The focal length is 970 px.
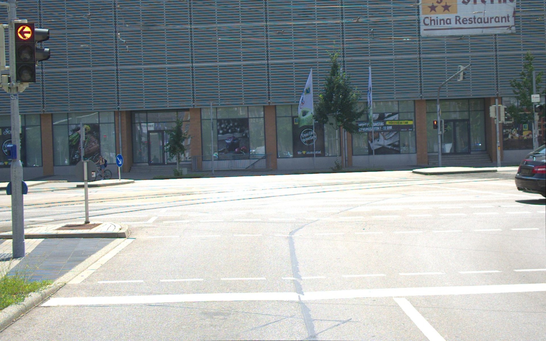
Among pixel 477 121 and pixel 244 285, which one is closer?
pixel 244 285

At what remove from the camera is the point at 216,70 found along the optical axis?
6915cm

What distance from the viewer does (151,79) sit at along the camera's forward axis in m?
69.3

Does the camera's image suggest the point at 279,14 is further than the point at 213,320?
Yes

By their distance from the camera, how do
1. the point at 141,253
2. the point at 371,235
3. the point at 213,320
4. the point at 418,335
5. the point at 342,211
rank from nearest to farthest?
the point at 418,335 < the point at 213,320 < the point at 141,253 < the point at 371,235 < the point at 342,211

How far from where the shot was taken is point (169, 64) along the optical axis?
227 feet

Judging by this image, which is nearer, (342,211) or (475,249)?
(475,249)

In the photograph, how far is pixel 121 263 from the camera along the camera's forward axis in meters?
12.8

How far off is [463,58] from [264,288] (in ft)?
197

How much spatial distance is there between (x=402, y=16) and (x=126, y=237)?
55009 millimetres

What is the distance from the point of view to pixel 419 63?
68.6m

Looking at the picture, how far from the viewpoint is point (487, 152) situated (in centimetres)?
7020

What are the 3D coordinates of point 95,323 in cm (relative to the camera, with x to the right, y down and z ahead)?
(-155, 137, 860)

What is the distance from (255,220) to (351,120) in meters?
42.3

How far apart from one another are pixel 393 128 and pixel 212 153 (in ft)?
42.8

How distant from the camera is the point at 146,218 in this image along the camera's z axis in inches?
798

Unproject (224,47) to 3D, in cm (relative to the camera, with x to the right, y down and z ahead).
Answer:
(-334, -843, 6903)

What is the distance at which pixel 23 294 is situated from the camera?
9600mm

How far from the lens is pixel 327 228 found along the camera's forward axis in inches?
698

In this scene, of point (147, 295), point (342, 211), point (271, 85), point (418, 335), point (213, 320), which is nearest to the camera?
point (418, 335)

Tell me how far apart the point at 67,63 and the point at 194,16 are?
970 cm

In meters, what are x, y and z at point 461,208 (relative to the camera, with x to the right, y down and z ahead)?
(4.17, 0.90, 21.36)

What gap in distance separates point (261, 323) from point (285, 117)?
61.1 metres
